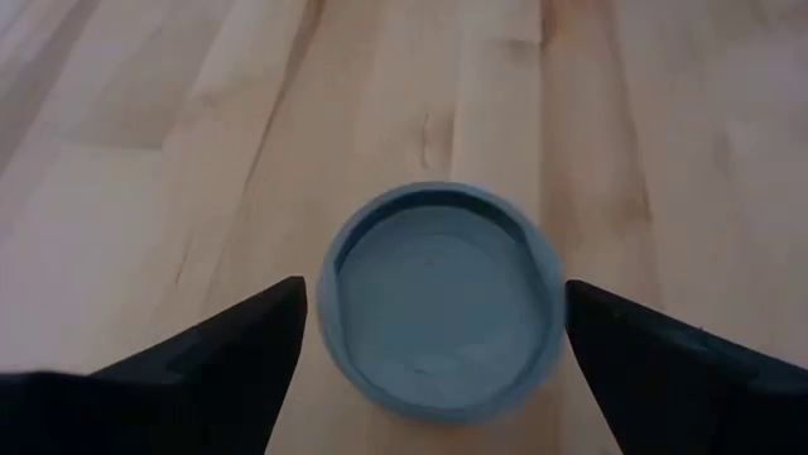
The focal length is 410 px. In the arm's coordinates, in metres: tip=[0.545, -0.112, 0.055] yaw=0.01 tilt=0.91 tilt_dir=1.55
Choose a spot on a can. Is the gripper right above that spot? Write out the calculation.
Can: at (441, 300)
Where the gripper would land: (444, 302)
Offset right in the image ≈ -0.001 m
Offset up in the image ≈ 0.001 m
Image right, in the arm's axes = (cos(yaw), sin(yaw)) = (cos(0.01), sin(0.01)) = (1.000, 0.010)
Image up, in the arm's axes = (-sin(yaw), cos(yaw)) = (-0.010, 1.000)
Move = offset right × image right + offset up × image up = -0.001 × (1.000, 0.010) + 0.001 × (-0.010, 1.000) = (-0.001, 0.001) m
New position = tip + move = (0.545, -0.112) + (-0.001, 0.001) = (0.544, -0.111) m
Length of the move = √((-0.001)² + 0.001²) = 0.001 m
Lined up (within 0.02 m)? 0.001 < 0.02, so yes
